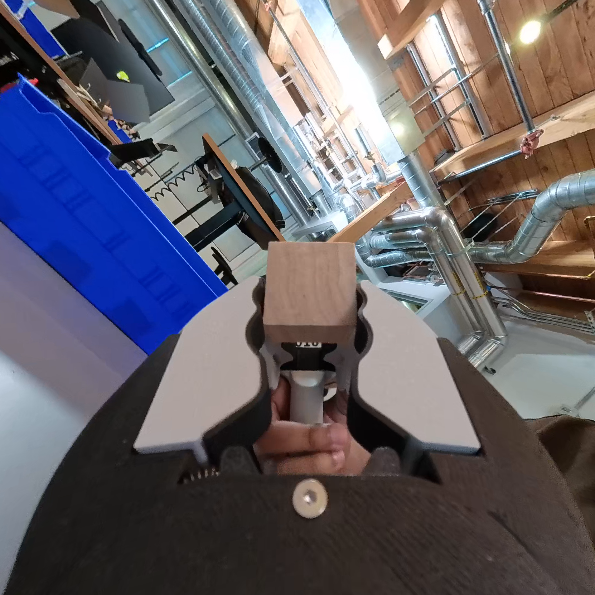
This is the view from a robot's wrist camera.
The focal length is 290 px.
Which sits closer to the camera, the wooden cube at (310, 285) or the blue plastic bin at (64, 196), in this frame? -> The wooden cube
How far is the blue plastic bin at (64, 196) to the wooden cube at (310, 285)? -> 0.9 feet
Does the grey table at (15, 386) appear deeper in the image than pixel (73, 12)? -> No
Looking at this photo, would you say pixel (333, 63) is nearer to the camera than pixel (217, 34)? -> Yes
